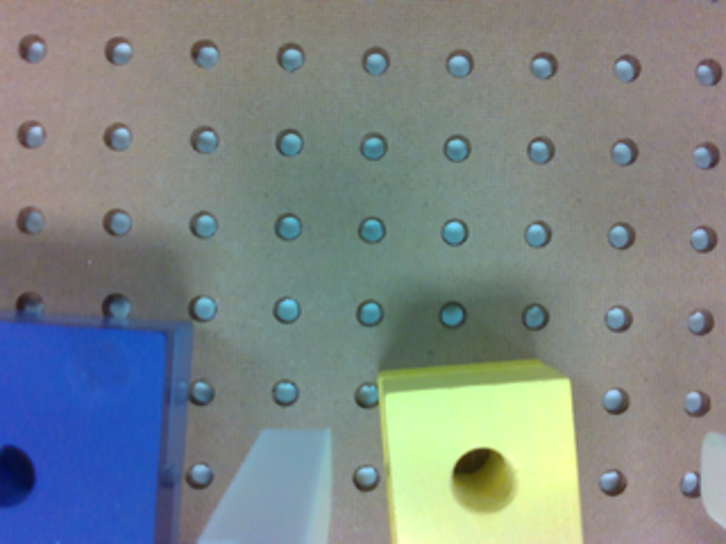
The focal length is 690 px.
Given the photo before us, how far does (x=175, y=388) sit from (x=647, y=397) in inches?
5.55

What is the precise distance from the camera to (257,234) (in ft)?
0.689

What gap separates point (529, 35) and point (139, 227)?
131 millimetres

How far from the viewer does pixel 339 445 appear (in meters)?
0.213

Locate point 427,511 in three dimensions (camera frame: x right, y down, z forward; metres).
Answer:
(0.016, 0.063, 0.182)

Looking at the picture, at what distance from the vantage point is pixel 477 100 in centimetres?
21.1

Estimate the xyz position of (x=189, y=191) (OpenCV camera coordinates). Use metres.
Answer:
(-0.053, -0.024, 0.209)

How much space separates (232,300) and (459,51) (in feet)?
0.334

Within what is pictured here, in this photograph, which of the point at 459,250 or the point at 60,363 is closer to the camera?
the point at 60,363

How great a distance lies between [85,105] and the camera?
0.682 ft

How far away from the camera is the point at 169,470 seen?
0.193m

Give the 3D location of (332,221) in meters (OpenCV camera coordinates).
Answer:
(-0.010, -0.015, 0.211)

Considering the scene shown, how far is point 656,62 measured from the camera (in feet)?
0.697

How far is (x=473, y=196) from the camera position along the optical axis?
0.212 metres

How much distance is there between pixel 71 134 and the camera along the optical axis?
20.8 centimetres

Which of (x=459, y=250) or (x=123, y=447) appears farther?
(x=459, y=250)

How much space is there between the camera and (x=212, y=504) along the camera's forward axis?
8.34 inches

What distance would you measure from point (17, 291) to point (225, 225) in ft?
0.212

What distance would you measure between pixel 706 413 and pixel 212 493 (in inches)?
6.03

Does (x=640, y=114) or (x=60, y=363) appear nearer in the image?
(x=60, y=363)

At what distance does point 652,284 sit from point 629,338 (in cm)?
1.8
